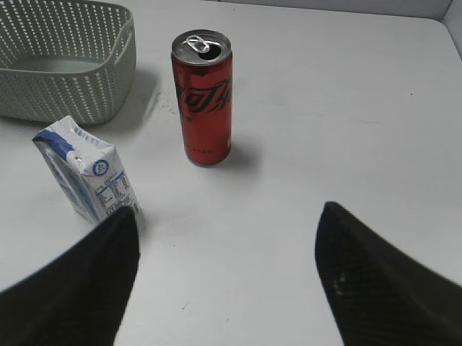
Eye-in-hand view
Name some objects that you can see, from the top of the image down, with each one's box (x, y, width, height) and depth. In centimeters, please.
- gray plastic basket: [0, 0, 136, 124]; 52.3 cm
- red soda can: [171, 30, 61, 135]; 29.8 cm
- white blue carton: [32, 116, 107, 108]; 27.1 cm

